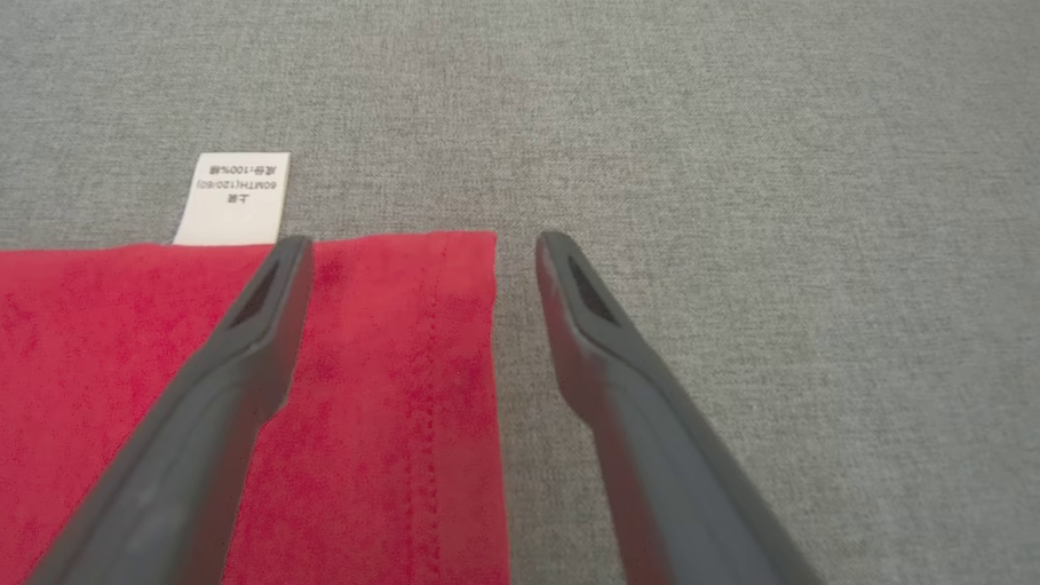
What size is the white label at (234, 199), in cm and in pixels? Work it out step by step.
Physical size ≈ 2.6 cm
Edges: (188, 199), (284, 199)
Size in pixels = 284 − 188 = 96 px
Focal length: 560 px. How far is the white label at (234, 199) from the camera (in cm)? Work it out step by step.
Depth = focal length × physical size ÷ size in pixels = 560 × 2.6 ÷ 96 = 15.2 cm
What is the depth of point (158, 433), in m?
0.068
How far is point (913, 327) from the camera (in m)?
0.142
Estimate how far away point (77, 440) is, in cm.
12.5
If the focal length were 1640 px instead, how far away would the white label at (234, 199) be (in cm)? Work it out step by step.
Depth = focal length × physical size ÷ size in pixels = 1640 × 2.6 ÷ 96 = 44.4 cm
